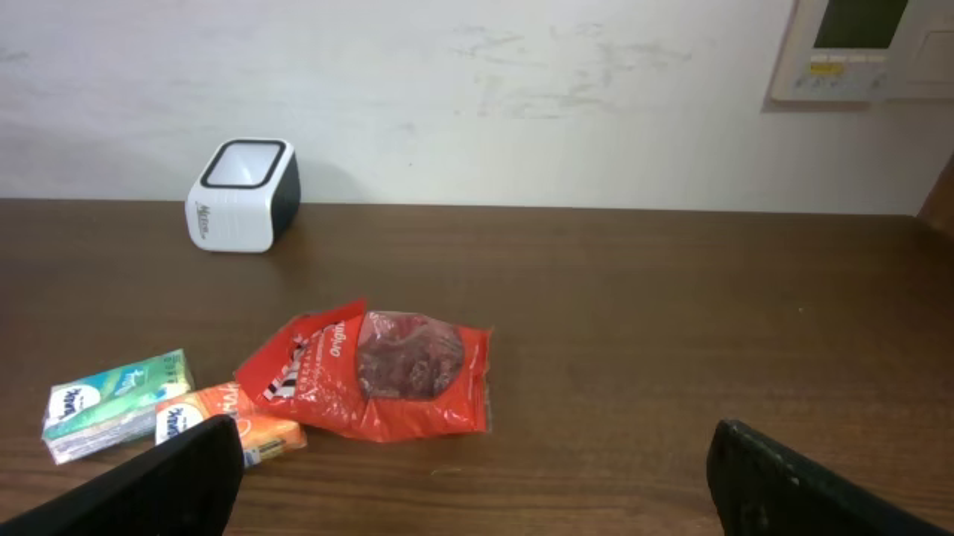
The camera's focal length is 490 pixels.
Considering true physical size, which is larger: the packet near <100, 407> or the red bag near <373, 377>? Answer: red bag
one word, left or right: which side of the packet is the red bag near <373, 377> on in the picture? Answer: right
